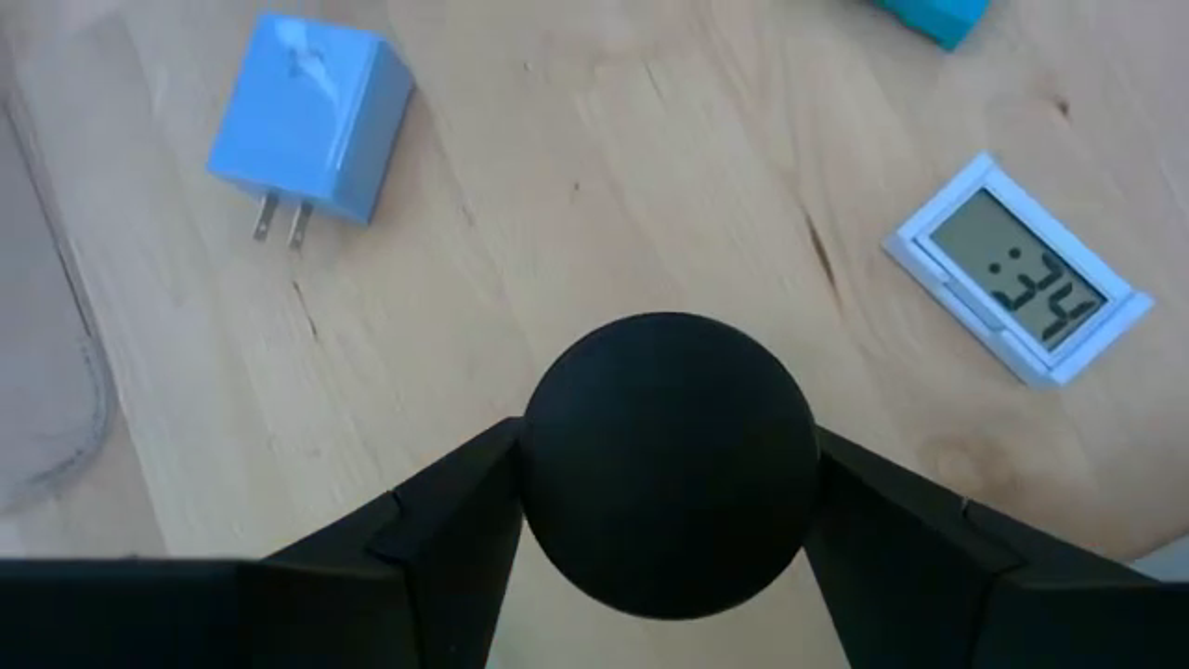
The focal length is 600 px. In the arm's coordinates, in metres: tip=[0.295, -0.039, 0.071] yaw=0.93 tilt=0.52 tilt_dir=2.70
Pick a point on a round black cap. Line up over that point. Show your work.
Round black cap: at (671, 435)
Spot straight below the gripper: (655, 445)
Offset right in the image ≈ 0.002 m
Offset up in the image ≈ 0.002 m
Image right, in the arm's axes = (cos(yaw), sin(yaw)) = (cos(0.93), sin(0.93)) = (0.598, 0.802)
Image up, in the arm's axes = (-sin(yaw), cos(yaw)) = (-0.802, 0.598)
Move = offset right * image right + offset up * image up = 0.002 * (0.598, 0.802) + 0.002 * (-0.802, 0.598) = (0.000, 0.003) m
Target = tip + move = (0.295, -0.039) + (0.000, 0.003) = (0.295, -0.036) m
Length of the move = sqrt(0.000^2 + 0.003^2) = 0.003 m
Lined up to begin with (within 0.02 m)? 0.003 < 0.02, so yes
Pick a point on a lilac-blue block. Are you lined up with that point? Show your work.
Lilac-blue block: at (324, 84)
Spot straight below the gripper: (655, 445)
Offset right in the image ≈ -0.103 m
Offset up in the image ≈ 0.111 m
Image right, in the arm's axes = (cos(yaw), sin(yaw)) = (cos(0.93), sin(0.93)) = (0.598, 0.802)
Image up, in the arm's axes = (-sin(yaw), cos(yaw)) = (-0.802, 0.598)
Move = offset right * image right + offset up * image up = -0.103 * (0.598, 0.802) + 0.111 * (-0.802, 0.598) = (-0.151, -0.016) m
Target = tip + move = (0.295, -0.039) + (-0.151, -0.016) = (0.144, -0.055) m
Length of the move = sqrt((-0.151)^2 + (-0.016)^2) = 0.152 m
Lined up (within 0.02 m)? 0.152 >= 0.02, so no
